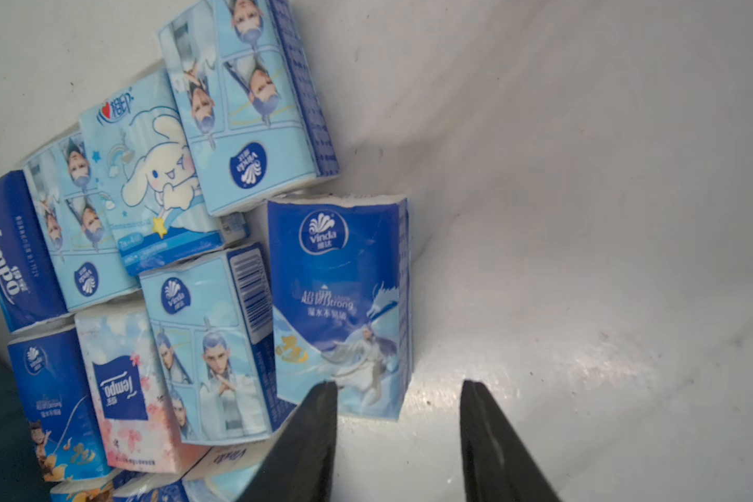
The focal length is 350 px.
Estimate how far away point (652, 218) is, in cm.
11.7
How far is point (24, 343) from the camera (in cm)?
18.6
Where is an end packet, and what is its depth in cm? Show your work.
Pixel: (343, 306)
Edges: (338, 197), (342, 411)
Span in pixels = √((342 − 338)² + (411 − 197)²) = 214 px
True span ≈ 6.7 cm
Distance from the camera = focal length × true span ÷ span in pixels = 350 × 6.7 ÷ 214 = 11.0 cm
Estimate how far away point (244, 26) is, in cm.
12.6
